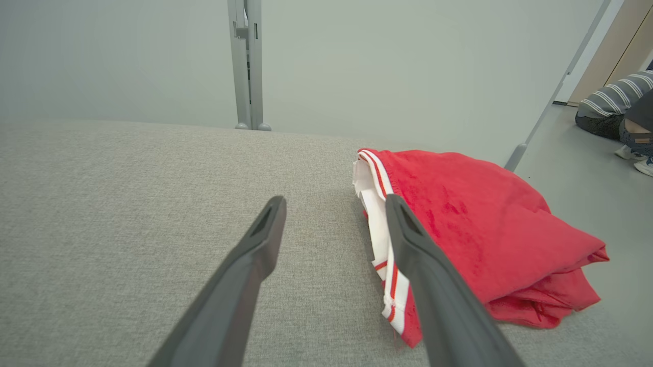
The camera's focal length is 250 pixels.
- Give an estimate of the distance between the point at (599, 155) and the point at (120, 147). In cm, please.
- Somewhere around 256.5 cm.
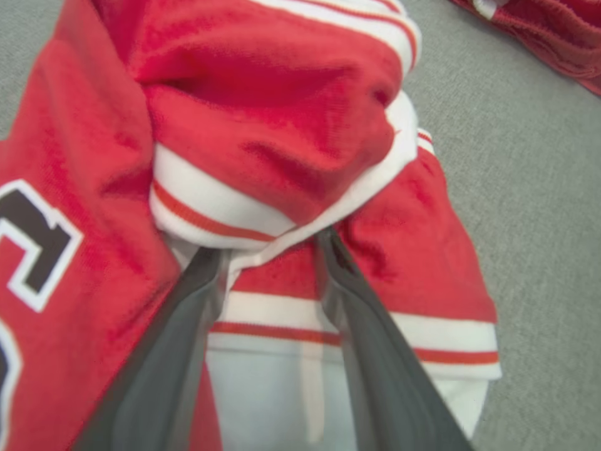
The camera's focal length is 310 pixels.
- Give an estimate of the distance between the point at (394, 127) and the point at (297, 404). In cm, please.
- Somewhere around 8.7 cm.
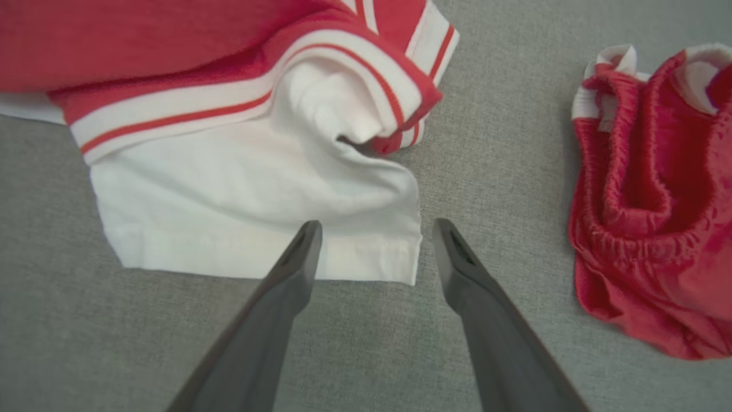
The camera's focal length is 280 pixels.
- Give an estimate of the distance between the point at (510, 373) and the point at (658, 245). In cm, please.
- Somewhere around 11.3 cm.
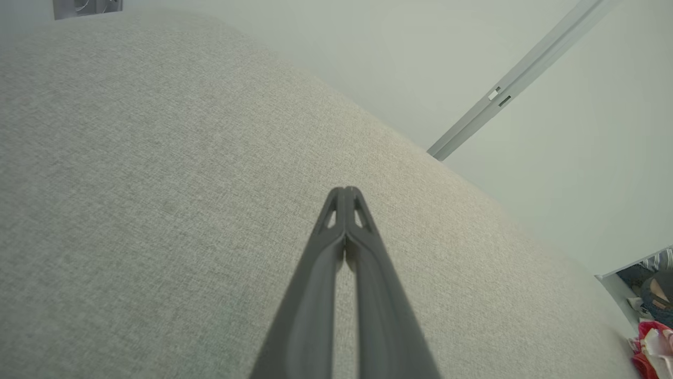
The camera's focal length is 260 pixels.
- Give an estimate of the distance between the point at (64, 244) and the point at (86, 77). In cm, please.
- Somewhere around 14.1 cm.
